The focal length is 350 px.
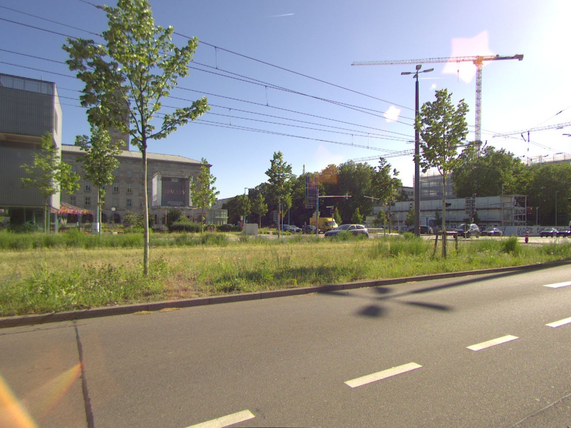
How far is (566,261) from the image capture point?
13.5m

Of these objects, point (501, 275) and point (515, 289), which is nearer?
point (515, 289)

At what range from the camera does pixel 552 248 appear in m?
15.3

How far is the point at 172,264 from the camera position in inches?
362

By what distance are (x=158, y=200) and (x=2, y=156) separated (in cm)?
2731

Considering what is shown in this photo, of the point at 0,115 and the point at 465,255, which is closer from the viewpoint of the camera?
the point at 465,255

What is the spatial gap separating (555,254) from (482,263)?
243 inches

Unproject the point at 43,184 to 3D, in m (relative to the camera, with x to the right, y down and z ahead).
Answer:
(-18.77, -2.22, 26.45)

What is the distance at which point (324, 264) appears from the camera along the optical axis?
9903mm

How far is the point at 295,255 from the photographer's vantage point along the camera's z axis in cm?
1204

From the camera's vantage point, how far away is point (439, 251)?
1275cm

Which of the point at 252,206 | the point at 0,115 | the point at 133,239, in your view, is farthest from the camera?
the point at 252,206

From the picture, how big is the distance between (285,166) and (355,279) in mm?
14603

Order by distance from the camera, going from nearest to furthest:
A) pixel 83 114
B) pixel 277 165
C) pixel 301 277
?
pixel 83 114, pixel 301 277, pixel 277 165

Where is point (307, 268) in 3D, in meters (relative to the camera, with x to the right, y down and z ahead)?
(0.57, 1.39, 9.36)

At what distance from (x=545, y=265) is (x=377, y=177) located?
1638 cm

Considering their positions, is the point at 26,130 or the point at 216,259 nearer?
the point at 216,259

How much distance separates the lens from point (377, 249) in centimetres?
1307

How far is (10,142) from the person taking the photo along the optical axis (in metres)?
31.9

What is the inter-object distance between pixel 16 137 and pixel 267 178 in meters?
26.8

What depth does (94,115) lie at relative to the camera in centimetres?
668

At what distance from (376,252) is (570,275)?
18.2 feet

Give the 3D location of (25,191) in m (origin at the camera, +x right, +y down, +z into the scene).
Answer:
(-22.73, -1.87, 29.66)
